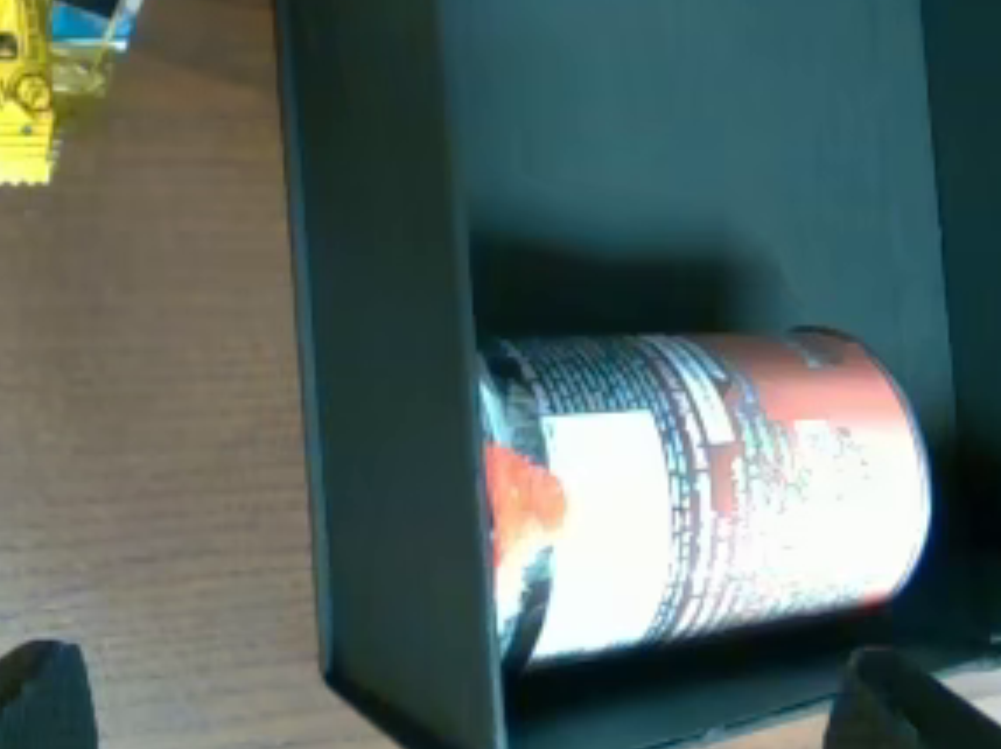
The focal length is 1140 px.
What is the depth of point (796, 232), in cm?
31.3
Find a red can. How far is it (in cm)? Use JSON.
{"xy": [705, 460], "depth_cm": 21.5}
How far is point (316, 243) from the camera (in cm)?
24.8
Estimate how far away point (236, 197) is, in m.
0.25
